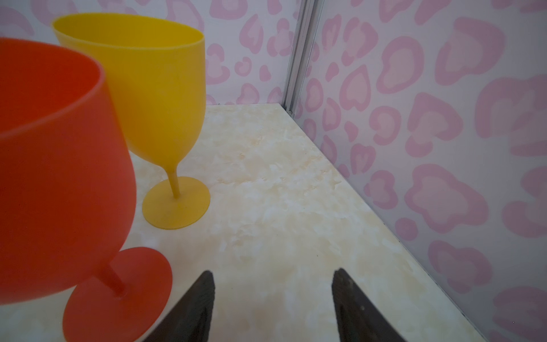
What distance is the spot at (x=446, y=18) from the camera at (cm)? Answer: ~23.0 cm
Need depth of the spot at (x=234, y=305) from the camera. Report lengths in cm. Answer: ~17.0 cm
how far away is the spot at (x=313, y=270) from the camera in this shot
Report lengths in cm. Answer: ~20.4 cm
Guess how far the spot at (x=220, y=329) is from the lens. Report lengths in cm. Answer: ~15.7 cm
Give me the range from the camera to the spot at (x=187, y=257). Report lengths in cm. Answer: ~19.2 cm
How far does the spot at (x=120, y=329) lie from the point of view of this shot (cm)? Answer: ~14.6 cm
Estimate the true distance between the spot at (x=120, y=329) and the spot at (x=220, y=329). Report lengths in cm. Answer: ~7.4 cm
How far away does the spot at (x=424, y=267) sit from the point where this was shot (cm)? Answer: ~28.7 cm
